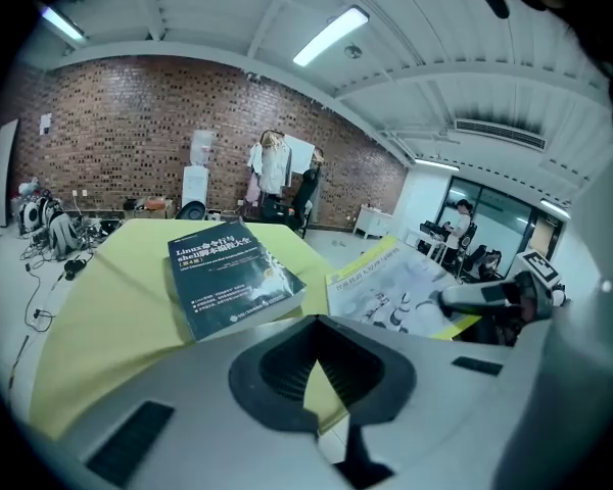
(1) In this photo, does the spot at (358, 103) lie less than 16 feet from the point the shot was taken from? Yes or no?
Solution: Yes.
(2) In this photo, does the blue book located at (231, 276) lie less than 0.36 feet from the point the shot was taken from? Yes or no?
Solution: No.
(3) In this photo, does the spot at (311, 276) lie less than 3 feet from the point the shot was taken from? Yes or no?
Solution: Yes.
(4) In this photo, does the spot at (418, 183) lie less than 30 feet from the point the shot was taken from? Yes or no?
Solution: Yes.
(5) In this photo, does the spot at (261, 231) lie less than 4 feet from the point the shot was taken from? Yes or no?
Solution: Yes.
(6) In this photo, does the spot at (299, 274) lie less than 0.9 feet from the point the shot was taken from? Yes or no?
Solution: No.
